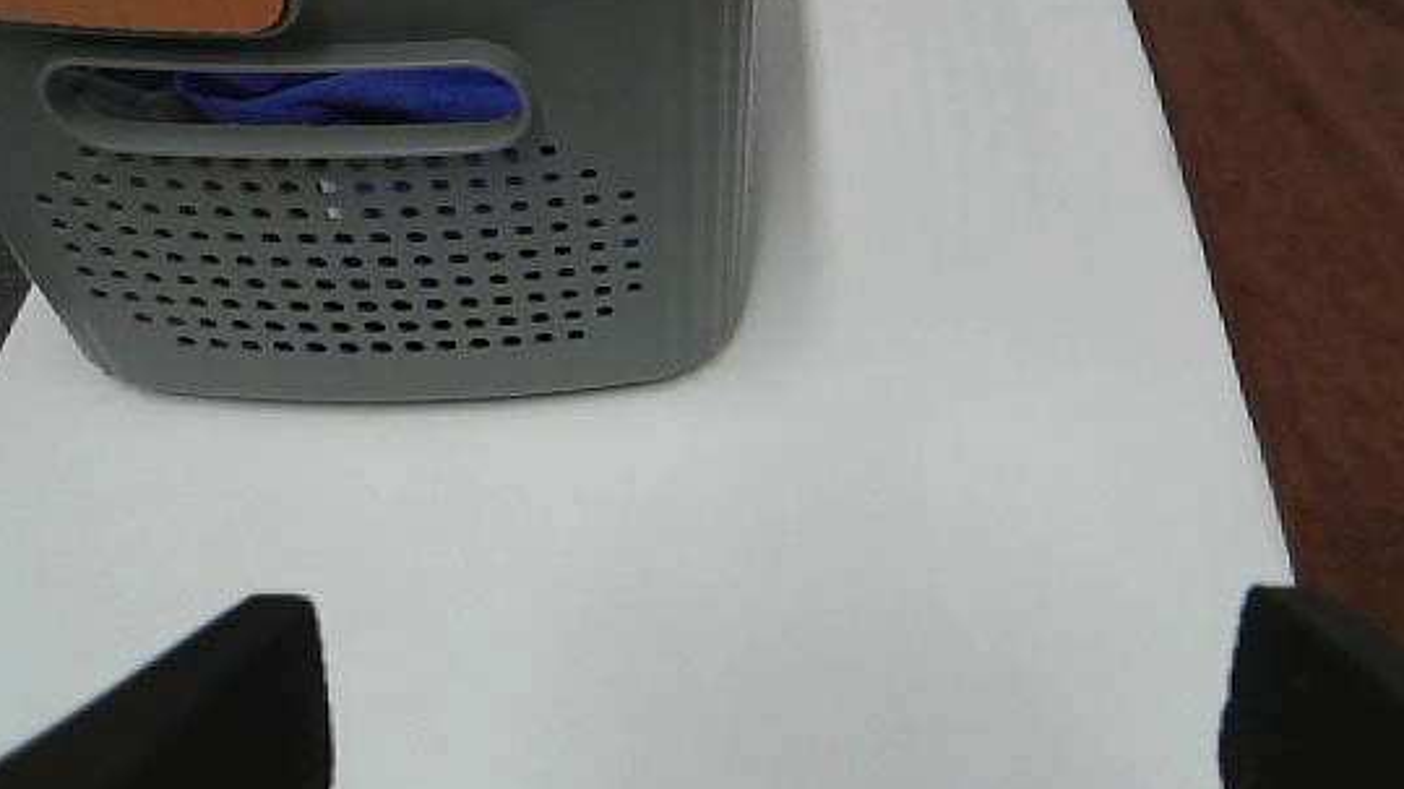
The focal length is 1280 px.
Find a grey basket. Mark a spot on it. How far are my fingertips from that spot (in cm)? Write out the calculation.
Where the fingertips would meet: at (776, 681), depth ≈ 12.1 cm
Grey basket: at (558, 246), depth ≈ 38.6 cm
Ahead = object depth - fingertip depth = 38.6 - 12.1 = 26.5 cm
Right of the fingertips ≈ -6.6 cm
Down from the fingertips ≈ -6.1 cm
Straight-line distance = √(ahead² + right² + down²) = √(26.5² + (-6.6)² + (-6.1)²) = 28.0 cm
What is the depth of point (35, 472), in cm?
43.1
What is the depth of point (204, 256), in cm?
38.2
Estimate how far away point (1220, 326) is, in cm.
47.7
